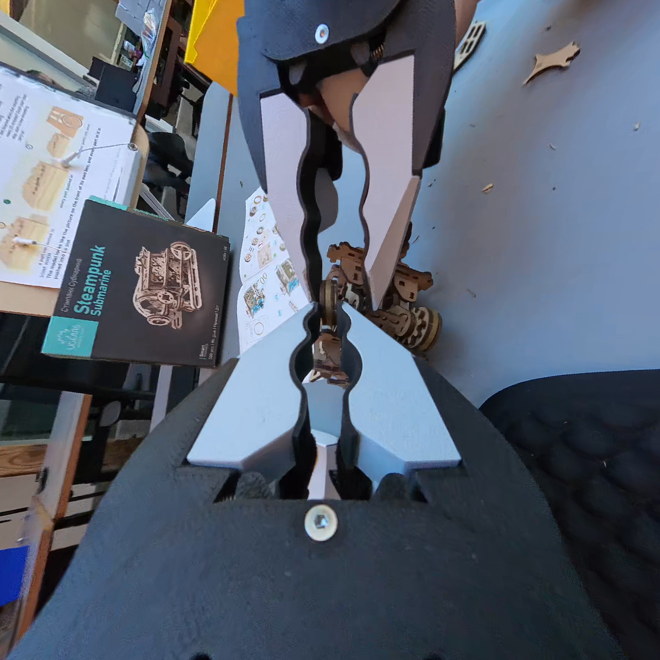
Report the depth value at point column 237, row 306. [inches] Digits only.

14.7

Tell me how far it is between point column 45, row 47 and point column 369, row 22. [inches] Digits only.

236.6

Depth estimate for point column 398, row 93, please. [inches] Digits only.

4.3

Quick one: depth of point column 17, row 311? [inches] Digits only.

12.9

